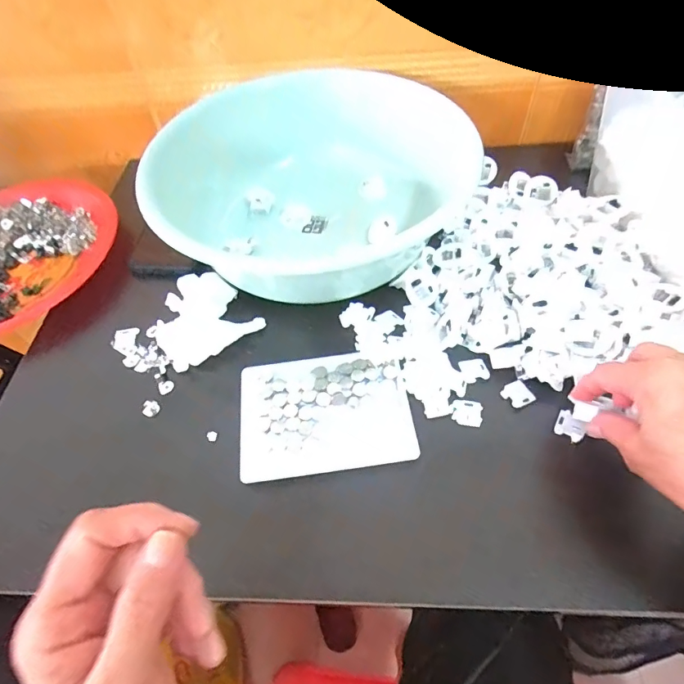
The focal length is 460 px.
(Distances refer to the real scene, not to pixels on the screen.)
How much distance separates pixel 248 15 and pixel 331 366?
391 millimetres

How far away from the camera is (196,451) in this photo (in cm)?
35.3

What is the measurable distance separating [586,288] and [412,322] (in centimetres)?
15.0

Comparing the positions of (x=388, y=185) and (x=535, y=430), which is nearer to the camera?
(x=535, y=430)

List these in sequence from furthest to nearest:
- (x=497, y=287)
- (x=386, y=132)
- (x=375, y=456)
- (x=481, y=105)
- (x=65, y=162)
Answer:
(x=65, y=162) > (x=481, y=105) > (x=386, y=132) > (x=497, y=287) > (x=375, y=456)

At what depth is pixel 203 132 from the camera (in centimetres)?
42.6

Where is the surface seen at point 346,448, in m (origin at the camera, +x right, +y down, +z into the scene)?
(0.003, 0.079, 0.338)

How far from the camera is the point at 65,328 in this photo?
428mm

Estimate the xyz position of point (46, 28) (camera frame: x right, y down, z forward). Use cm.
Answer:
(-37.7, -40.0, 58.1)

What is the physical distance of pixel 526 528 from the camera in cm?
33.7

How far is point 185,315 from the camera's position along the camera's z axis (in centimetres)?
42.1

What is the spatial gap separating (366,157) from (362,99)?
57 mm

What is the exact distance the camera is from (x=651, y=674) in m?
0.828

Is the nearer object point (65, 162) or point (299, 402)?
point (299, 402)

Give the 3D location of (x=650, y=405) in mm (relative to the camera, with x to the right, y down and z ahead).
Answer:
(168, 35, 248)

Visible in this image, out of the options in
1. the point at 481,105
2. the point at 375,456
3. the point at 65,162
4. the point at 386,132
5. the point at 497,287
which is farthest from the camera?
the point at 65,162

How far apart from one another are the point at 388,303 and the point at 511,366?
0.121 metres

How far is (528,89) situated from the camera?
0.523 metres

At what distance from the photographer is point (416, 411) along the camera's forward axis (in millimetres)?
352

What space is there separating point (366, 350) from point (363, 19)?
0.340 metres

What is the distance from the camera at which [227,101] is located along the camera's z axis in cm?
42.3

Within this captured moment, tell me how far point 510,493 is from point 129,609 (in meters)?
0.265

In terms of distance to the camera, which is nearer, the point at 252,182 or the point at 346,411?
the point at 346,411
